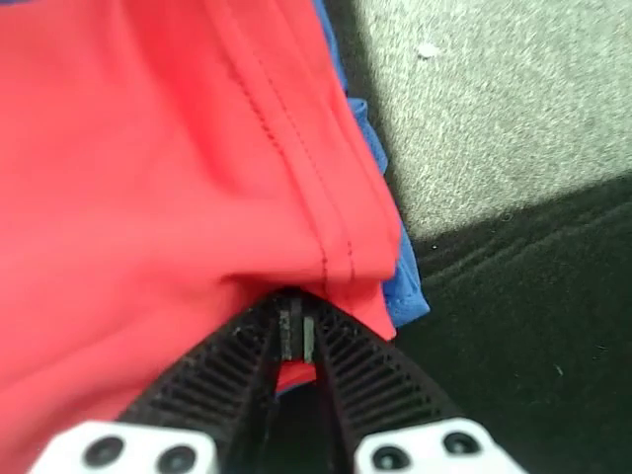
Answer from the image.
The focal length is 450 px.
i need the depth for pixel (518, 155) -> 20.6 cm
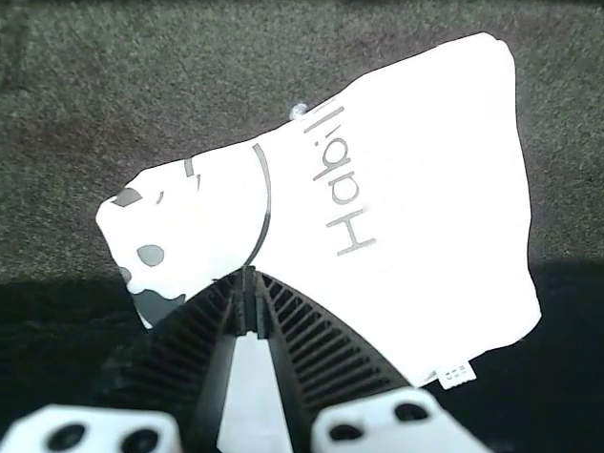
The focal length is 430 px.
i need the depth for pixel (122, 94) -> 18.1 cm
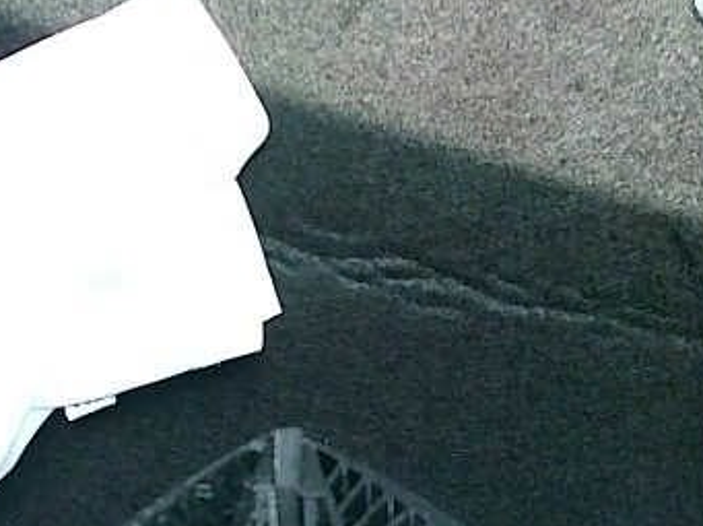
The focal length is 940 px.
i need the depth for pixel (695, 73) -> 26.4 cm
